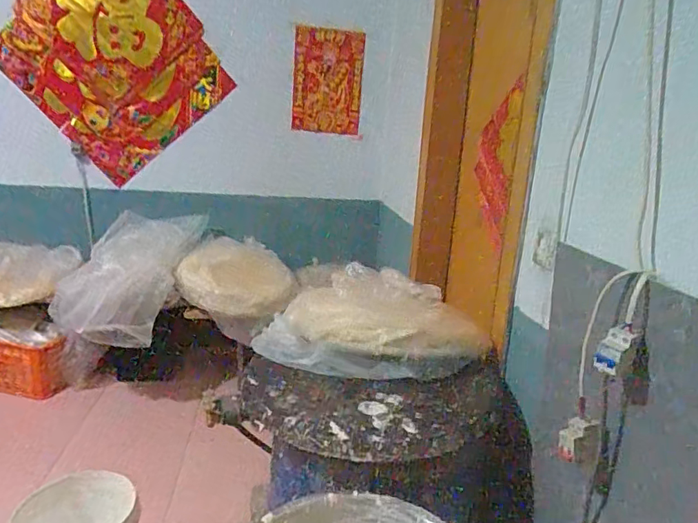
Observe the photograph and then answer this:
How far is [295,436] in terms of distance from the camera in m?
1.025

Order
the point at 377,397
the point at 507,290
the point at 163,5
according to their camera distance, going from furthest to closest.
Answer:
the point at 163,5
the point at 507,290
the point at 377,397

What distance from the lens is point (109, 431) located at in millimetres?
2434

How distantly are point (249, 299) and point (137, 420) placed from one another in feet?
2.749

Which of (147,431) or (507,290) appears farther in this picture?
(147,431)

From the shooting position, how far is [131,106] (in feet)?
8.208

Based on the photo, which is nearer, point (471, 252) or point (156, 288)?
point (471, 252)

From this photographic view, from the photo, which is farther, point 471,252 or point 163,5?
point 163,5

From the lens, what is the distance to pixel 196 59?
2.334m

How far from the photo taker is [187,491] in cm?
236.9

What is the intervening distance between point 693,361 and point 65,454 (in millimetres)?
2560

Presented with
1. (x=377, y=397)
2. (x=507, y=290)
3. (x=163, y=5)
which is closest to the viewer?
(x=377, y=397)

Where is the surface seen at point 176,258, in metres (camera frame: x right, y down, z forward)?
(-0.860, -0.015, 2.484)

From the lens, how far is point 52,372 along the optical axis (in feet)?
7.955

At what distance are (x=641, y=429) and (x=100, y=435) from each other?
7.856ft

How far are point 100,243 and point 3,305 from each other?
1.589 feet

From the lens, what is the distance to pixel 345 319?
4.359 feet

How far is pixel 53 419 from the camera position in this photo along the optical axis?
240.3cm

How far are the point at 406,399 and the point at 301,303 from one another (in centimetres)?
44.0

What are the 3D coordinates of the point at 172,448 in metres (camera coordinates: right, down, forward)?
(-0.862, 0.916, 2.441)

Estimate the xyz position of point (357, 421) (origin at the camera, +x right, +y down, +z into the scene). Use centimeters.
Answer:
(1.9, 33.9, 104.5)

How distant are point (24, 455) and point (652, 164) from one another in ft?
8.730

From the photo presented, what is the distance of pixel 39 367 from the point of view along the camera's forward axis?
7.918 feet
